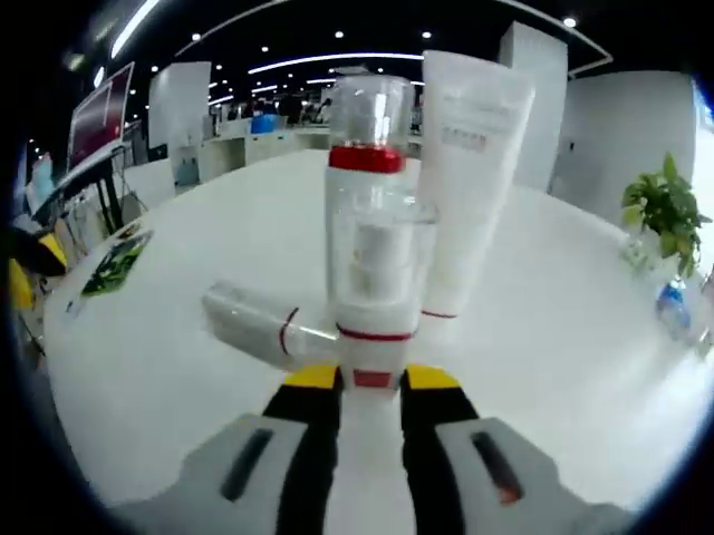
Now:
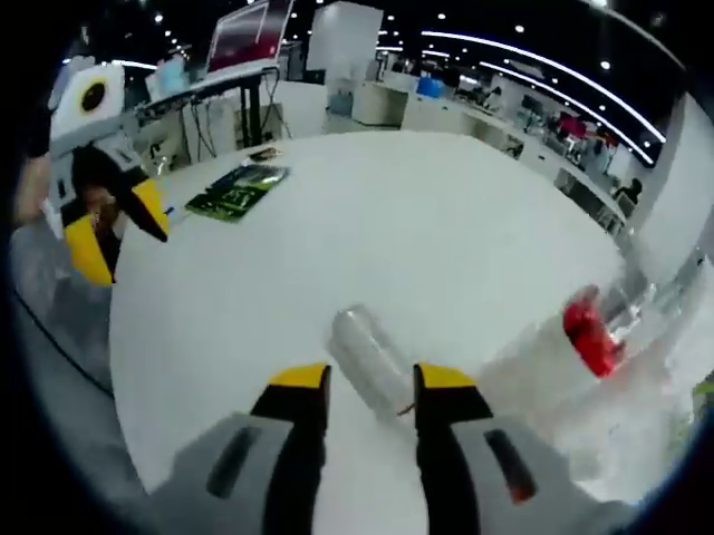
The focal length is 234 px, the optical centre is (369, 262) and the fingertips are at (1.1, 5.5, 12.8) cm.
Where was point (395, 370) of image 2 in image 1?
[254, 311]
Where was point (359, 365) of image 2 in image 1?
[230, 324]
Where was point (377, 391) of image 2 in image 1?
[254, 334]
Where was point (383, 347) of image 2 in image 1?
[241, 300]
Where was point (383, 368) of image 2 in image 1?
[247, 316]
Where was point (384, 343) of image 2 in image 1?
[242, 297]
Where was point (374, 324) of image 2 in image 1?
[231, 290]
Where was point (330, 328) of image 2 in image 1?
[203, 309]
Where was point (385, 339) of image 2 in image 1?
[242, 293]
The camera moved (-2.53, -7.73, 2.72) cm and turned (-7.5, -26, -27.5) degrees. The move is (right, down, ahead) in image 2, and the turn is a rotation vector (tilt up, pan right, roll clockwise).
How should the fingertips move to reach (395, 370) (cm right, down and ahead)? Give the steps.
Match in image 1: (254, 311)
Lens distortion: too large to triangulate
Depth ≈ 14.0 cm
Right of the camera ≈ 1.7 cm
Down from the camera ≈ 7.1 cm
From the fingertips = (right, down, depth) - fingertips = (1.7, 7.1, 14.0) - (1.1, 5.5, 12.8) = (0.6, 1.6, 1.2) cm
Would the fingertips close on that exact spot? maybe
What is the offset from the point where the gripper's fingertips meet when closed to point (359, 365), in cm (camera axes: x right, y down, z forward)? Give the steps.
Match in image 1: (230, 324)
Lens distortion: noticeable, but triangulation still works here
Corrected for the turn = (230, 324) rotated by (7.5, 26, 27.5) degrees = (344, 249)
Shift in y = 249 - 365 = -116 px
Pixels from centre = 249 - 262 = -13 px
Depth = (focal length · move down - pixels from centre · move ahead) / shift = (234 · (-7.73) - (-13) · 2.72) / (-116) = (-1808.82 - (-35.36)) / (-116) = -1773.46 / (-116) = 15.3 cm
Right of the camera ≈ -0.7 cm
Down from the camera ≈ 7.2 cm
From the fingertips = (right, down, depth) - fingertips = (-0.7, 7.2, 15.3) - (1.1, 5.5, 12.8) = (-1.8, 1.7, 2.5) cm
Would the fingertips close on that exact spot? no
